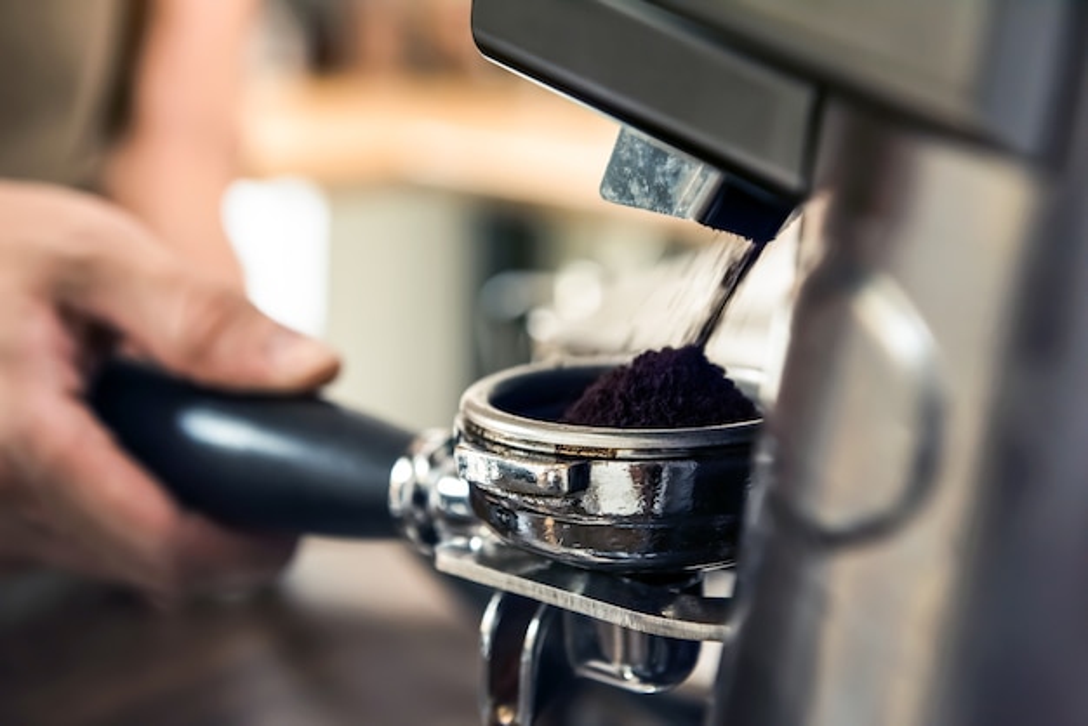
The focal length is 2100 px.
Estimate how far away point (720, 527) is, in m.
0.478
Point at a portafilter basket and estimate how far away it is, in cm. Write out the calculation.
Position in the image: (598, 475)
Edges: (456, 433), (737, 520)
Span in the image = sqrt((737 - 456)^2 + (520 - 433)^2) = 294 px
Real span ≈ 6.7 cm
Distance from the camera = focal length * real span / span in the image = 2100 * 6.7 / 294 = 47.9 cm
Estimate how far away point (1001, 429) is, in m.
0.404
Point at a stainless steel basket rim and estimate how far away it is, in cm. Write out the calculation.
Position in the image: (586, 436)
Edges: (461, 405), (749, 440)
Span in the image = sqrt((749 - 461)^2 + (440 - 405)^2) = 290 px
Real span ≈ 6.6 cm
Distance from the camera = focal length * real span / span in the image = 2100 * 6.6 / 290 = 47.8 cm
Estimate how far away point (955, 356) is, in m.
0.407
